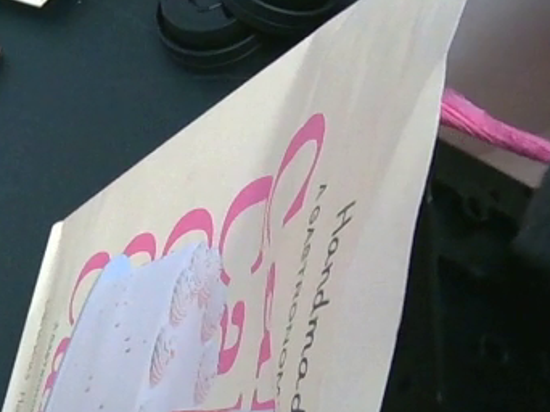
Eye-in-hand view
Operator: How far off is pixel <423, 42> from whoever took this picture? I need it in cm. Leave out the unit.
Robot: 11.3
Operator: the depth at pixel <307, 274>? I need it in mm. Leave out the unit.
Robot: 115
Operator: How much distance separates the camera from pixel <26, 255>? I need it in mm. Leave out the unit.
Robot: 417
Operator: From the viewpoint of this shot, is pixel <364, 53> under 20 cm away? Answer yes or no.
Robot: Yes
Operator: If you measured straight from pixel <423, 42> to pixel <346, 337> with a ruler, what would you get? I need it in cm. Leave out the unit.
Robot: 5.4
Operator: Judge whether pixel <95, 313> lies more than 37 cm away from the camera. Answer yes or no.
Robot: No
